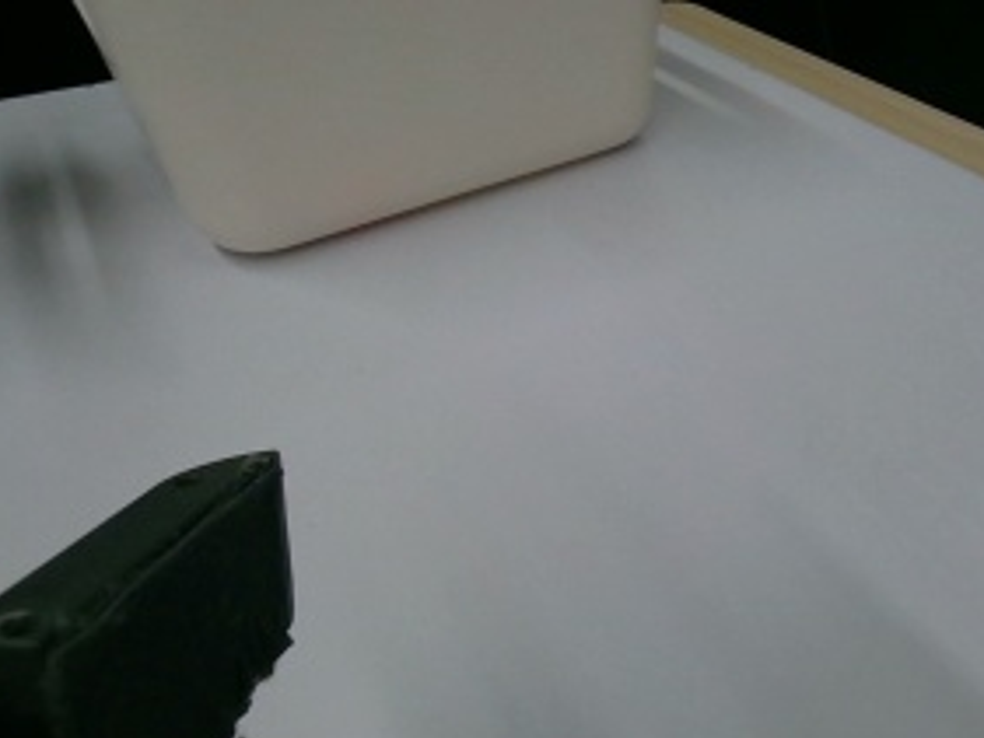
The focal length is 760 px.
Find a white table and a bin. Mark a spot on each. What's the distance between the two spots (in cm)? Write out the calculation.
White table: at (754, 438), depth ≈ 26.5 cm
Bin: at (369, 106), depth ≈ 31.5 cm
Offset in the image plane ≈ 20.2 cm
Depth offset = 31.5 - 26.5 = 5.0 cm
Distance = √(offset in the image plane² + depth offset²) = √(20.2² + 5.0²) = 20.8 cm
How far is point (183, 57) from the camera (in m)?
0.271
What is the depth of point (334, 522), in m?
0.244
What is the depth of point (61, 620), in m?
0.057
